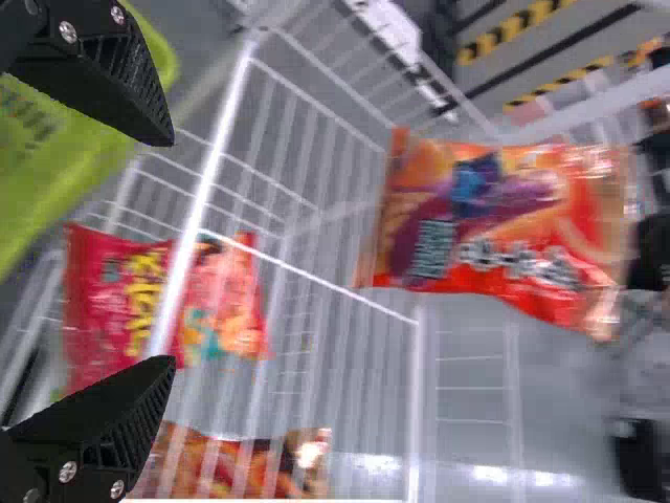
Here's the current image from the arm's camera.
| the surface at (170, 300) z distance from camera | 26.2 centimeters |
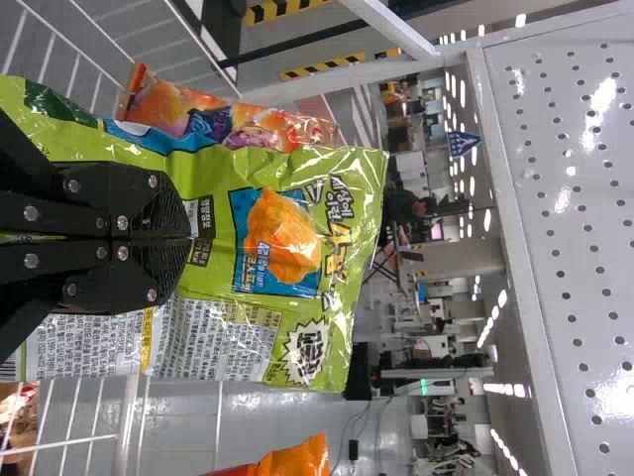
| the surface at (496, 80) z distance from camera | 35.2 centimeters |
